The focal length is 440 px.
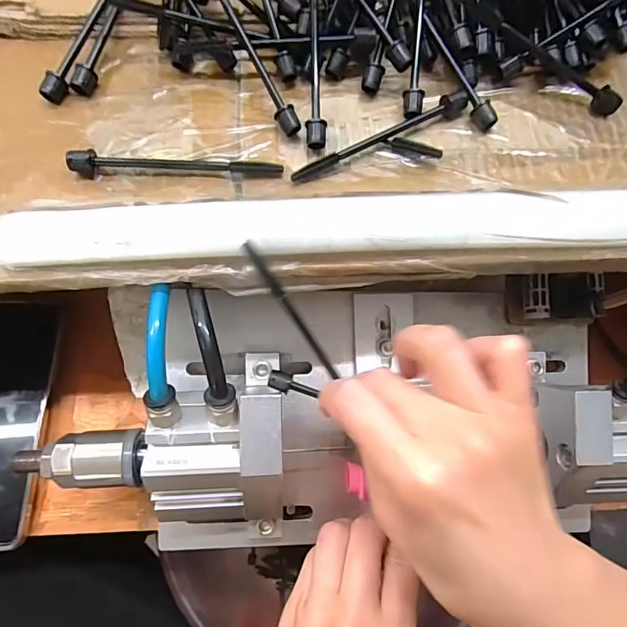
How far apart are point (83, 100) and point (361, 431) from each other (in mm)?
220

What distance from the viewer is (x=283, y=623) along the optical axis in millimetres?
208

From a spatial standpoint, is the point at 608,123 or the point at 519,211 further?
the point at 608,123

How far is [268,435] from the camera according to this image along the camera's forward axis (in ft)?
0.668

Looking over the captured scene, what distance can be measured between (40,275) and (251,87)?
0.467ft

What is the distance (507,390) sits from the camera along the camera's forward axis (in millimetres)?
167

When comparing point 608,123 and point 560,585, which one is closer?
point 560,585

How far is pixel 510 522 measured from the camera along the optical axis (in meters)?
0.152

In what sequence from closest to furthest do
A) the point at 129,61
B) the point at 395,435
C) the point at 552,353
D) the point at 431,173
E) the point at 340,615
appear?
the point at 395,435
the point at 340,615
the point at 431,173
the point at 129,61
the point at 552,353

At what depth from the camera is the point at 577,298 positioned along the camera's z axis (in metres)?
0.273

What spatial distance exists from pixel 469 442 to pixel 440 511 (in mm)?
25

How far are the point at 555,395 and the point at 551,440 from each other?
2.5cm

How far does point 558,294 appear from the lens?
275mm

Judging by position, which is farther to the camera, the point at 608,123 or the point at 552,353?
the point at 552,353

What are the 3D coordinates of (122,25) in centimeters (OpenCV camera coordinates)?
(-10.1, -15.2, 24.7)

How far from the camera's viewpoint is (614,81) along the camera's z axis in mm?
250

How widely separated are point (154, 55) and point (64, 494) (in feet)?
0.888

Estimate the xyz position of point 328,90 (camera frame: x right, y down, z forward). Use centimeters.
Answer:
(0.8, -11.8, 24.4)

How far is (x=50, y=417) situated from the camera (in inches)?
11.79

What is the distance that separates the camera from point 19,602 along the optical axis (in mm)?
324

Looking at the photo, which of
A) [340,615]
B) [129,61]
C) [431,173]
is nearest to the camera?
[340,615]

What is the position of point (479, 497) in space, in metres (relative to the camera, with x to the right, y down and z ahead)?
(0.056, 0.062, 0.145)
